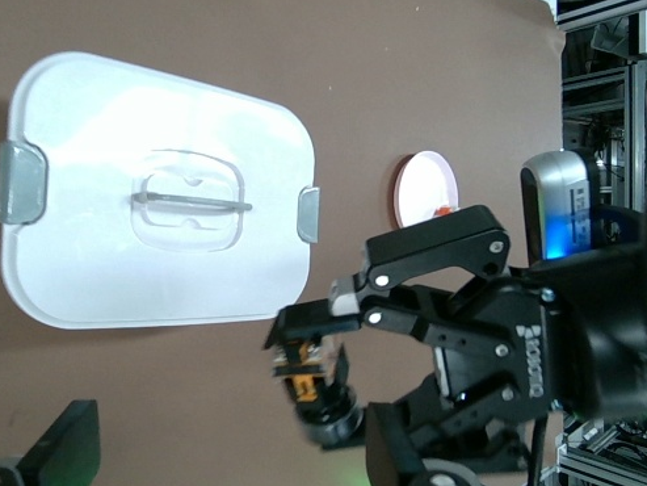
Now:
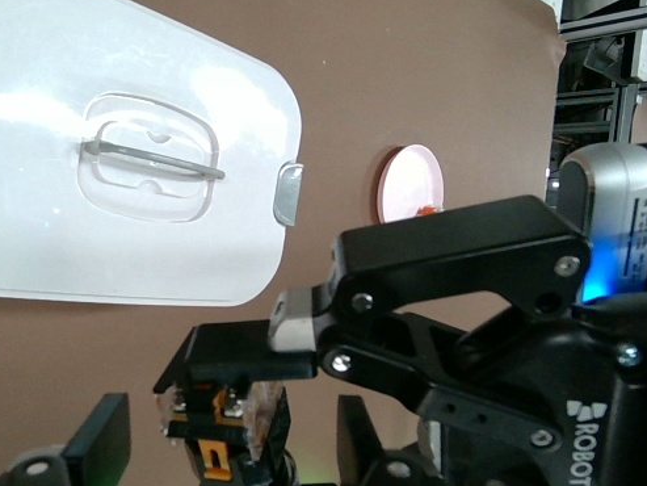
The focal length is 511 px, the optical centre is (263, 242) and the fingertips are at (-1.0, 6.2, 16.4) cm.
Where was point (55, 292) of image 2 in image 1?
[123, 320]
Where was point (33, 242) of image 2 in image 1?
[102, 281]
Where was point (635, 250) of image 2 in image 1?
[578, 224]
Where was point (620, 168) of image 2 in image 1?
[556, 170]
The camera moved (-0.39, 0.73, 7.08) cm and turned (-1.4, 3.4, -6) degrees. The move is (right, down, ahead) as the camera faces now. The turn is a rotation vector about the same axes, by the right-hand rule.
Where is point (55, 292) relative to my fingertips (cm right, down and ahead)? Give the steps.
Match in image 1: (123, 320)
Lens distortion: small
Corrected for the turn = (123, 320) rotated by (1.4, -3.4, 6) degrees = (83, 292)
Parallax in x = 83 - 55 = 28 px
Pixels from centre = 83 - 263 = -180 px
Depth = (focal length * move right - pixels from centre * move ahead) / parallax = (511 * (-0.39) - (-180) * 7.08) / 28 = (-199.29 - (-1274.4)) / 28 = 1075.11 / 28 = 38.4 cm
Right of the camera ~ -15.8 cm
Down from the camera ~ 3.8 cm
From the fingertips = (right, down, depth) - fingertips = (-15.8, 3.8, 38.4) - (-1.0, 6.2, 16.4) = (-14.8, -2.4, 22.0) cm
Between the fingers? no
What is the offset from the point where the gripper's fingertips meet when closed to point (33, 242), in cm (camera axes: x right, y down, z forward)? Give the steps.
Match in image 1: (102, 281)
Lens distortion: small
Corrected for the turn = (102, 281) rotated by (1.4, -3.4, 6) degrees = (66, 250)
Parallax in x = 66 - 33 = 33 px
Pixels from centre = 66 - 263 = -197 px
Depth = (focal length * move right - pixels from centre * move ahead) / parallax = (511 * (-0.39) - (-197) * 7.08) / 33 = (-199.29 - (-1394.76)) / 33 = 1195.47 / 33 = 36.2 cm
Right of the camera ~ -16.4 cm
Down from the camera ~ 0.0 cm
From the fingertips = (right, down, depth) - fingertips = (-16.4, 0.0, 36.2) - (-1.0, 6.2, 16.4) = (-15.4, -6.2, 19.8) cm
Between the fingers? no
